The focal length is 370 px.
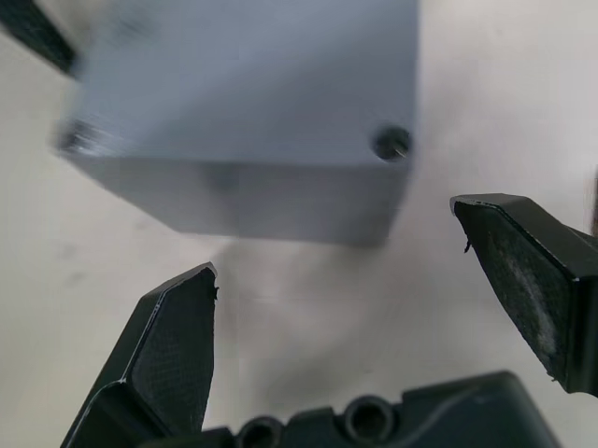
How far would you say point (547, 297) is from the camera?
0.218ft

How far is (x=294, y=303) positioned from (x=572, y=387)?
70 millimetres

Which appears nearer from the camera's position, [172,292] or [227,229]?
[172,292]

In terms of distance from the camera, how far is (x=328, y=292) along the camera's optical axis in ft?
0.361

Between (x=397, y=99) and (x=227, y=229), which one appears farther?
(x=227, y=229)

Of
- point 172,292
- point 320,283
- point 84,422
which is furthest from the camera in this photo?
point 320,283

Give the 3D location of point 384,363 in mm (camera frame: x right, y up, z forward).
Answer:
(23, -39, 101)

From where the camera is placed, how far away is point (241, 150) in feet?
0.242

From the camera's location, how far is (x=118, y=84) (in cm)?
8.2

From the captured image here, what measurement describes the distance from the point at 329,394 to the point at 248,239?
0.053 m

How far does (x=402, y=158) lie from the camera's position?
0.071m

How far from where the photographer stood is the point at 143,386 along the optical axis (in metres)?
0.064

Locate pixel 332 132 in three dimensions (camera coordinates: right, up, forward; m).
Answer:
(0.006, 0.018, 0.073)

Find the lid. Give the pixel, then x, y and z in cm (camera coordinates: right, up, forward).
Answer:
[252, 79], at (-1.0, 3.0, 7.8)

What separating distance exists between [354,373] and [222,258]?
0.178 ft

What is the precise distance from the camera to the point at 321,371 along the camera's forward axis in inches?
4.03

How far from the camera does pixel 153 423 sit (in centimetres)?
6.5

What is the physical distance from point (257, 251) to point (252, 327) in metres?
0.024
